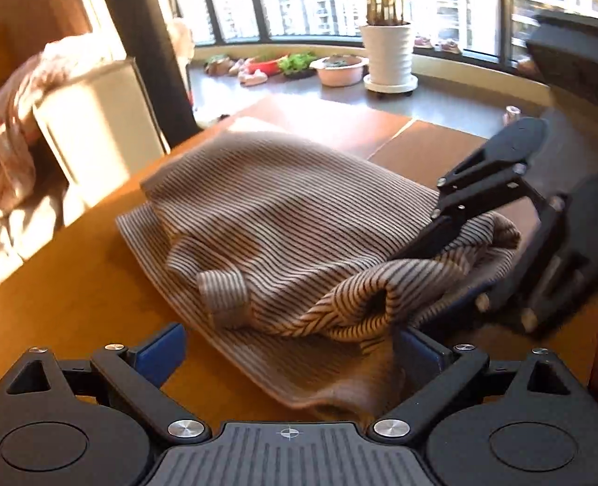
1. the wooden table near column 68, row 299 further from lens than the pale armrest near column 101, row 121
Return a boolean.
False
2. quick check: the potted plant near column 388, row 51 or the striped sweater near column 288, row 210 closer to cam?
The striped sweater
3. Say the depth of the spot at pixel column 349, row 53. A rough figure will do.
220 cm
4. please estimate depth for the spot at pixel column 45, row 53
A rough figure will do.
52 cm
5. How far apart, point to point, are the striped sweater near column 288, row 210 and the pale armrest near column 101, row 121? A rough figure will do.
57 cm
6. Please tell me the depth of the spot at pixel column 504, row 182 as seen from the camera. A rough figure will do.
19 cm
